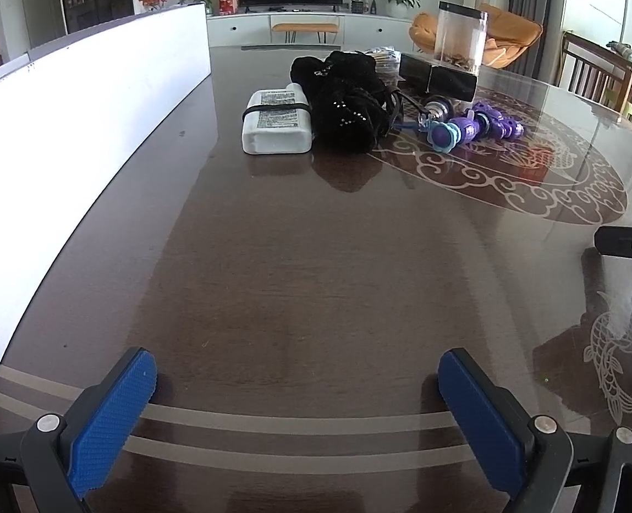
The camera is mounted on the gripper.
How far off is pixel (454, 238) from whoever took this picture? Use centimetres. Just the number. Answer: 17.4
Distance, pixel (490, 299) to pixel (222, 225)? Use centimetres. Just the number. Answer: 14.0
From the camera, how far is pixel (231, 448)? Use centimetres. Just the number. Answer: 9.8
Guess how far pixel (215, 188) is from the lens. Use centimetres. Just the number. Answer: 19.9
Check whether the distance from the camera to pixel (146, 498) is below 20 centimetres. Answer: yes
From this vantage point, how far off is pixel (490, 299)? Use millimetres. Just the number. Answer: 145
